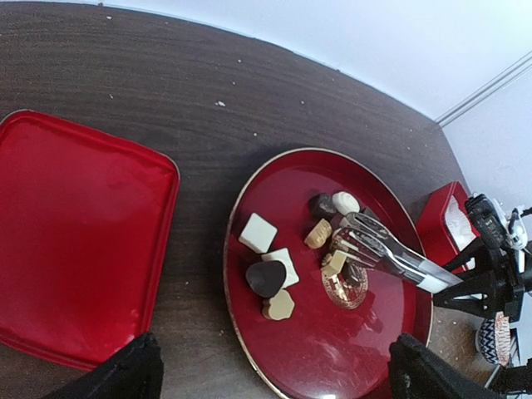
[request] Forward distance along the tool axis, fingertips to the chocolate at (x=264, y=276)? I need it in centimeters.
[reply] 12.0 cm
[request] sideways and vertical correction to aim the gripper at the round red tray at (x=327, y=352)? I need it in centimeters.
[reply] 5.2 cm to the right and 14.6 cm down
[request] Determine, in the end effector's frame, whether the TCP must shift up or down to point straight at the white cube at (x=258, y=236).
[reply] Down
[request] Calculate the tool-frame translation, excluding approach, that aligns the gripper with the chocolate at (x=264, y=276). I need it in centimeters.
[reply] 0.9 cm to the left and 5.8 cm down
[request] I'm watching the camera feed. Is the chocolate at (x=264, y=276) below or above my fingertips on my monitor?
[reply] Above
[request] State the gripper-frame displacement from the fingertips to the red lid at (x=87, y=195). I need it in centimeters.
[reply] 15.4 cm to the left, 1.6 cm up and 11.7 cm forward
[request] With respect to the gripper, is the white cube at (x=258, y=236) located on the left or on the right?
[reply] Left
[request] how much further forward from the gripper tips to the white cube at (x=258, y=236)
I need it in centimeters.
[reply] 14.7 cm
